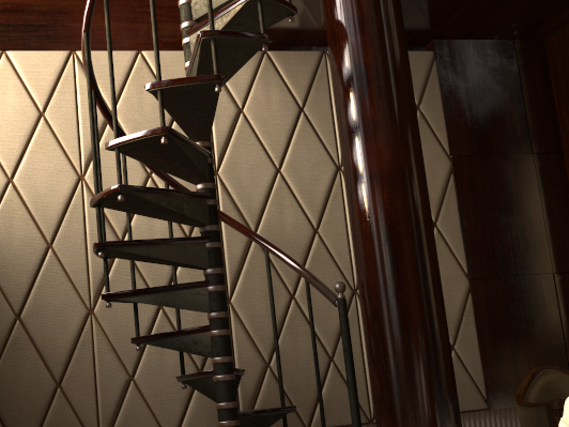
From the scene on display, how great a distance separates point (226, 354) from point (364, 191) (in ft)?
2.62

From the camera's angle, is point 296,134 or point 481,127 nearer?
point 296,134

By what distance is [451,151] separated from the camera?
15.4ft

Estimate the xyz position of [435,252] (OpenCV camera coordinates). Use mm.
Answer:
(561, 142, 3547)

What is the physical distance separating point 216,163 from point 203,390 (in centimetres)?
111

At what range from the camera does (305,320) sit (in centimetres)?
428

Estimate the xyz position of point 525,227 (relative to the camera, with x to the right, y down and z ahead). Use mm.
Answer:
(1184, 67, 4712)

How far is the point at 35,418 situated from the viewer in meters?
3.85

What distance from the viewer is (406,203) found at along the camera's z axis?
3494 mm

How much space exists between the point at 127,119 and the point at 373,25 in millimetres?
1243

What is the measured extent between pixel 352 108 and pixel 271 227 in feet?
3.01

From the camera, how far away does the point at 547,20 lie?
4718mm

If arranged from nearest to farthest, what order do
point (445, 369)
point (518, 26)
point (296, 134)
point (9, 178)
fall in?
point (445, 369), point (9, 178), point (296, 134), point (518, 26)

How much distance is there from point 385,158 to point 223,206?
1.01 meters

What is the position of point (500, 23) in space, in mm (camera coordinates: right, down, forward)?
(1055, -933, 4671)

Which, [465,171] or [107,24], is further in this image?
[465,171]

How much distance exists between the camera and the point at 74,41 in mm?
4330

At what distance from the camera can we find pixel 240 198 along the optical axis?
431cm

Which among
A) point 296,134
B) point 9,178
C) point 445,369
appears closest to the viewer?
point 445,369

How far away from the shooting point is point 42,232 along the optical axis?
4020 mm

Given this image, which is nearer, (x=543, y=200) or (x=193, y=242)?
(x=193, y=242)

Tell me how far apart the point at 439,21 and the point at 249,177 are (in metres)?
1.19

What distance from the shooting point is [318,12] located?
4265mm
